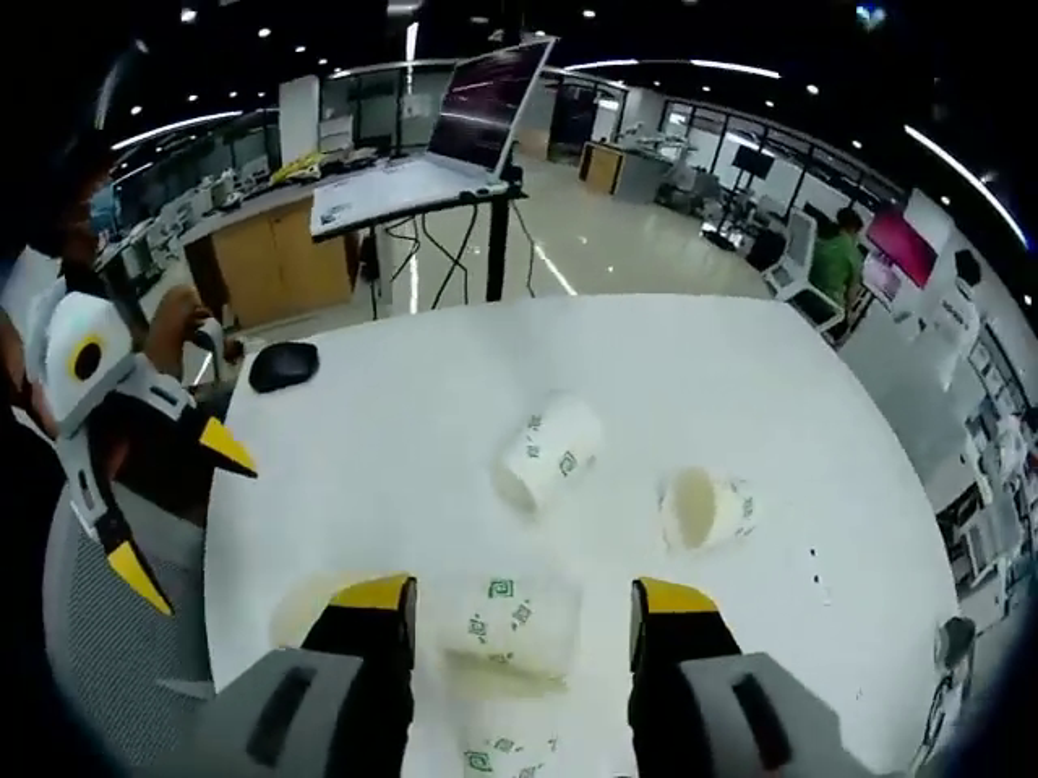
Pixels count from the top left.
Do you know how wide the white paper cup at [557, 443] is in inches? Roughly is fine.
2 in
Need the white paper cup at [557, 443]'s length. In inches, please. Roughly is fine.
4 in
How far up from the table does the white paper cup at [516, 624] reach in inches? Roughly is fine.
3 in
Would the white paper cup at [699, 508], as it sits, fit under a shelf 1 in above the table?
No
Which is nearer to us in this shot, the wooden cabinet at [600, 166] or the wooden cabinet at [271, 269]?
The wooden cabinet at [271, 269]
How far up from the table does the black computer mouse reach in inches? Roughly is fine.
1 in
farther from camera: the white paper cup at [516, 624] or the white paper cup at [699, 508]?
The white paper cup at [699, 508]
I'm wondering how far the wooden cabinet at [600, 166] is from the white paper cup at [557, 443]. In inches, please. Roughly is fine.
197 in
